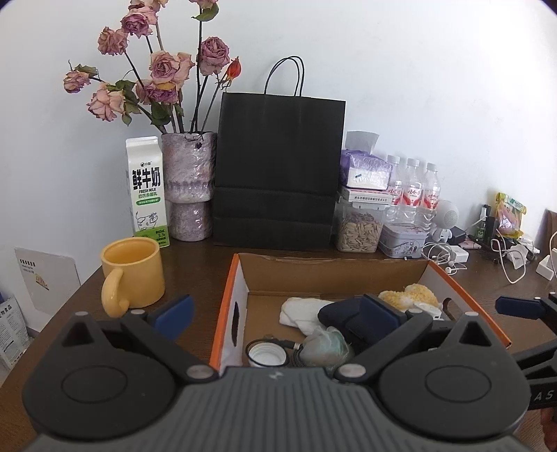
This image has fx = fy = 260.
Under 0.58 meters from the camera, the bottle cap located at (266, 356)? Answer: Yes.
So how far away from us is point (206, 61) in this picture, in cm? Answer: Around 36.4 centimeters.
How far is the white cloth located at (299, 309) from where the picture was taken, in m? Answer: Around 0.351 meters.
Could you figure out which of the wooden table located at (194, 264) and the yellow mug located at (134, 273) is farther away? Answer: The wooden table.
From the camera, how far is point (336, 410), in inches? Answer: Around 1.8 inches.
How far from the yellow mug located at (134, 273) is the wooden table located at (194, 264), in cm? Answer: Around 16.4 centimeters.
